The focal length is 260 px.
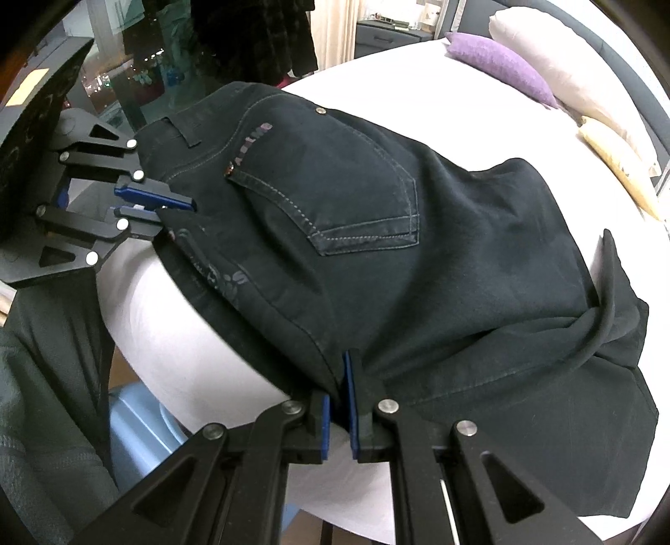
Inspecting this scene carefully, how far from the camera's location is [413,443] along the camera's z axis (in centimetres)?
6.8

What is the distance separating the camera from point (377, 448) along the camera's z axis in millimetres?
71

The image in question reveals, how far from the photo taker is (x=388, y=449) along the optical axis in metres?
0.072

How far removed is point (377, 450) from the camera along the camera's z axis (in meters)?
0.071

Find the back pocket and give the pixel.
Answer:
[336, 198]

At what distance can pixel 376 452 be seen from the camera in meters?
0.071

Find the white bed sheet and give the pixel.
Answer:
(377,80)
